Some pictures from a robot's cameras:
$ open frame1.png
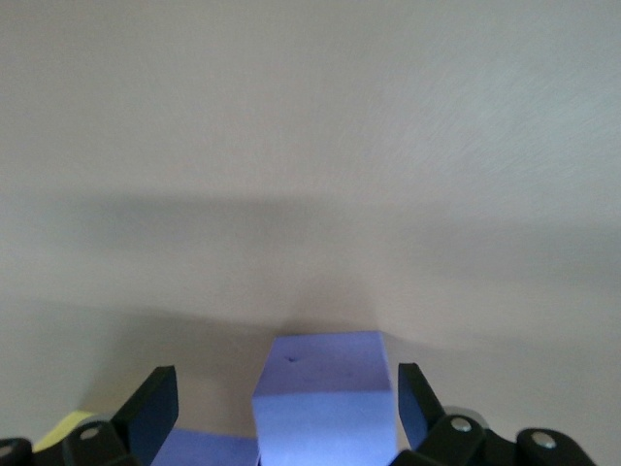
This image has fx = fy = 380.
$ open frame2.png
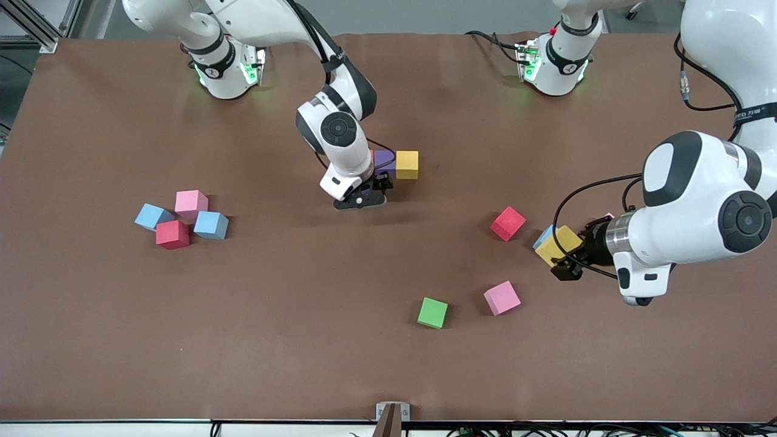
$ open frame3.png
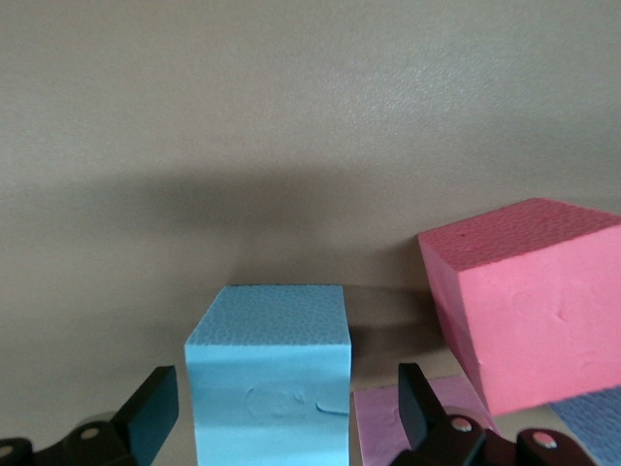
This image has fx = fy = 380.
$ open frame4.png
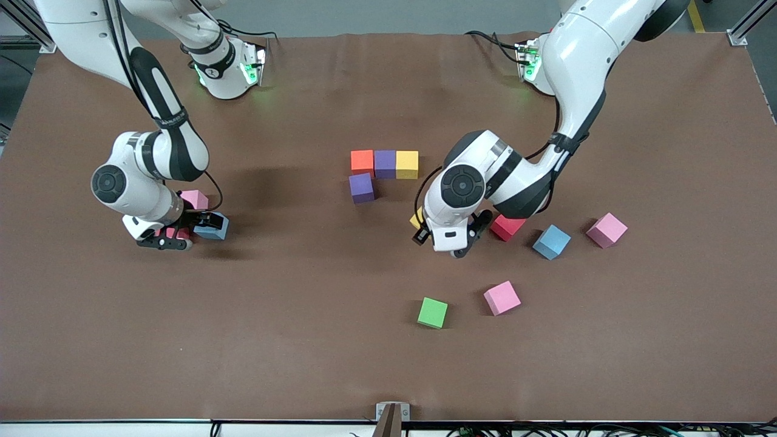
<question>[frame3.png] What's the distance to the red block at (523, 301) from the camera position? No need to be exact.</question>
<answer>Roughly 13 centimetres.</answer>
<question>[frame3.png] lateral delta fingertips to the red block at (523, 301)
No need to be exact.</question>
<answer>Roughly 8 centimetres to the right for the red block at (523, 301).</answer>
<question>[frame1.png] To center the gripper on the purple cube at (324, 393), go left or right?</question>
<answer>right</answer>
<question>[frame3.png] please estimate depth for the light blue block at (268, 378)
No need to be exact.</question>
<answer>Maybe 13 centimetres.</answer>
